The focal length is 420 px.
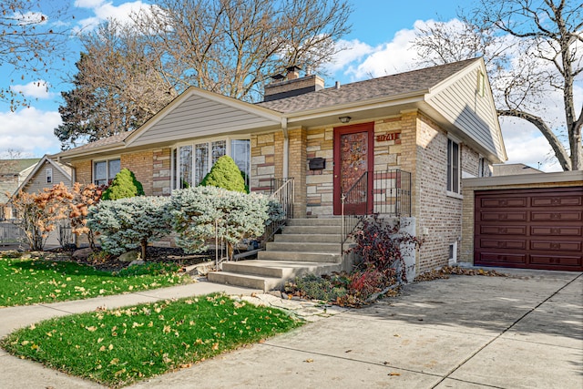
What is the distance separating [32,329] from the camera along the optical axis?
4414 millimetres

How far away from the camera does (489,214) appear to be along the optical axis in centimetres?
1195

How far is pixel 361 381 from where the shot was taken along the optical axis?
3264mm

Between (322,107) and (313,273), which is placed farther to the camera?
(322,107)

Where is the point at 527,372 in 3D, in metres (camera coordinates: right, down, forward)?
(1.95, 1.47, 3.46)

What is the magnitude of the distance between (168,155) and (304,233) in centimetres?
613

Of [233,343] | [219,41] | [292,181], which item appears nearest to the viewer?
[233,343]

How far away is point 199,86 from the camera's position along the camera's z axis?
69.1 ft

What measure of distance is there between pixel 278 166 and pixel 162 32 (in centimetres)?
1420

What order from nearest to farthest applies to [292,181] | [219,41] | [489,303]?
[489,303] < [292,181] < [219,41]

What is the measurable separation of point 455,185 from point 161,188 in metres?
8.90

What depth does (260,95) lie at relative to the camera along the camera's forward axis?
2259 cm

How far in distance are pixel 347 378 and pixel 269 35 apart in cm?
1986

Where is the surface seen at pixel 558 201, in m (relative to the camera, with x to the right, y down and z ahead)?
(7.05, 0.19, 11.02)

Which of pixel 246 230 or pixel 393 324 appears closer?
pixel 393 324

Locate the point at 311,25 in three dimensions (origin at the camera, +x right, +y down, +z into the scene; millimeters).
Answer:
(989, -8553, 21094)

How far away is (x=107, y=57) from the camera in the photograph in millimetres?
22781

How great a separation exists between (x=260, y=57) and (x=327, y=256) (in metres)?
15.8

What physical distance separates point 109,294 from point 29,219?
792 centimetres

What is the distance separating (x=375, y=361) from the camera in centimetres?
373

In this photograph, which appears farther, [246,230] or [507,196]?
[507,196]

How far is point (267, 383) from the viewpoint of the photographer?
3.25 metres

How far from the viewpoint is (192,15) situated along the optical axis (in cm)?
2027
